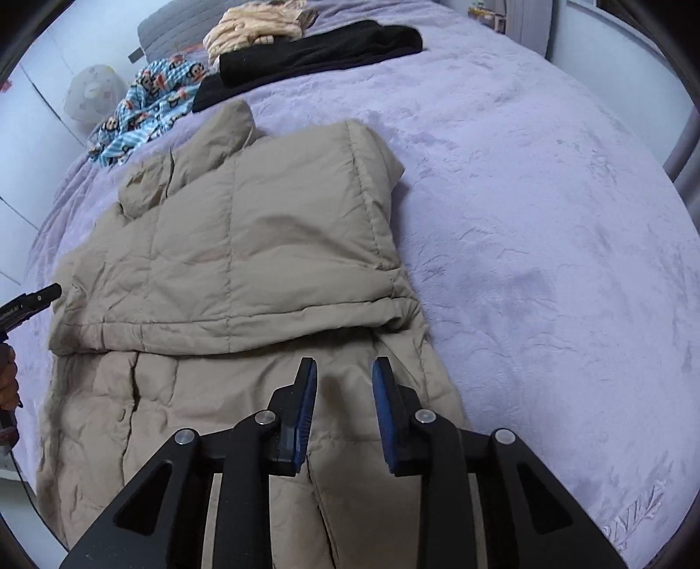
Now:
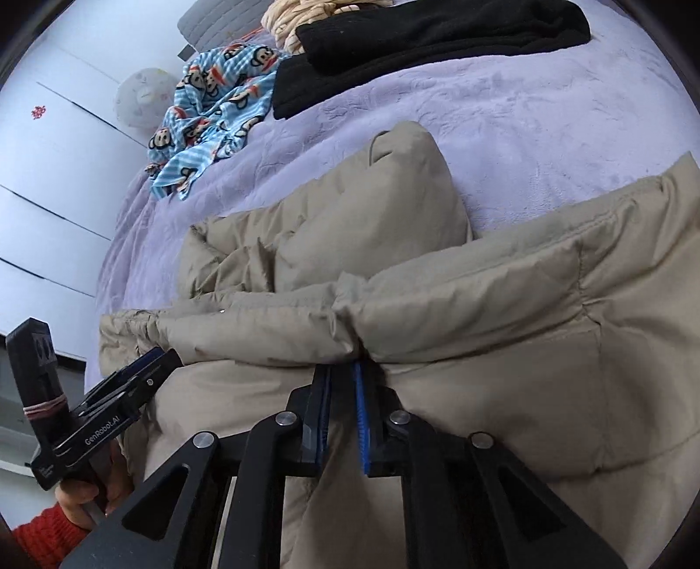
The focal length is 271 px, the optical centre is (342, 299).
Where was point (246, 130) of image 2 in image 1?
[173, 121]
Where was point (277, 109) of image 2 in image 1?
[194, 106]
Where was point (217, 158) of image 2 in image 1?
[150, 139]
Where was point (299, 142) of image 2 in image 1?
[203, 125]
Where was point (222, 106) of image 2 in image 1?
[160, 104]
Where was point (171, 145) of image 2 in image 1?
[117, 129]
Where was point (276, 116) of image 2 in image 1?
[193, 111]
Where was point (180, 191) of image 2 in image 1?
[120, 161]
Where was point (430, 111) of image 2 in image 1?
[273, 104]
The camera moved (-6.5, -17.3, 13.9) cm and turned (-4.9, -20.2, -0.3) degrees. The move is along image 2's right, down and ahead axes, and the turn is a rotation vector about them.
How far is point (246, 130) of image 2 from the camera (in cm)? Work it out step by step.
Same point in image 1: (173, 121)
Lens distortion: too large to triangulate
Estimated depth ≈ 33.3 cm
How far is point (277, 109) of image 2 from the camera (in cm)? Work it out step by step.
Same point in image 1: (194, 106)
Lens distortion: too large to triangulate
Estimated depth ≈ 27.6 cm
